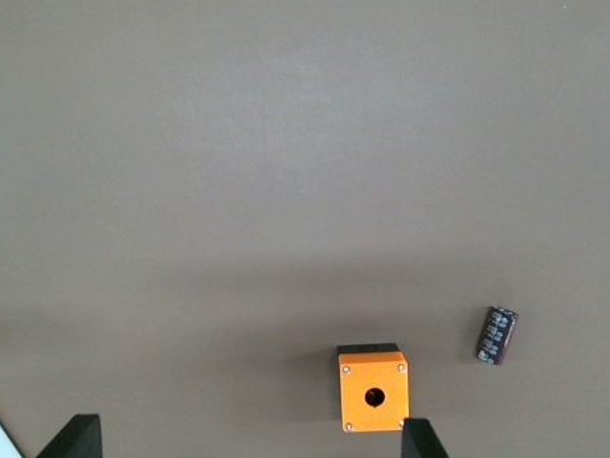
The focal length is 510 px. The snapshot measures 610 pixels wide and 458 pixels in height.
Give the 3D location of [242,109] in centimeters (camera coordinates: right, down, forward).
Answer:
(-7.0, -13.3, 57.4)

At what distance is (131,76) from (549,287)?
0.533 meters

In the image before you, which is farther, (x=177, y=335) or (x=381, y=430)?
(x=177, y=335)

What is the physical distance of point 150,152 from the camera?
58.0cm

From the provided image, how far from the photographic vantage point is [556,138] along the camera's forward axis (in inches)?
22.67

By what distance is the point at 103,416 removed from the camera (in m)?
0.616

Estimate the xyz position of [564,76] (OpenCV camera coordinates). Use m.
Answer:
(0.283, -0.167, 0.568)

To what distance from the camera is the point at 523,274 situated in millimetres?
593

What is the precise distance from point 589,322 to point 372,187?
0.300 metres

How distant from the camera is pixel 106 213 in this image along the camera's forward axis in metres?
0.588

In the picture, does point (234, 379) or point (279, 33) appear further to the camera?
point (234, 379)

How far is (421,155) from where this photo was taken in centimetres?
57.9

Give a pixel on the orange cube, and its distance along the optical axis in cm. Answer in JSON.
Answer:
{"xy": [373, 389], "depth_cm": 55.5}

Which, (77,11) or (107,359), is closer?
(77,11)

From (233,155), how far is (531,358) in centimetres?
42.0

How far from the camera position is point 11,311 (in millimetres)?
602

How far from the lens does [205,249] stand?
23.30 inches

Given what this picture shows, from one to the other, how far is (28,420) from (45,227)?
0.246 metres
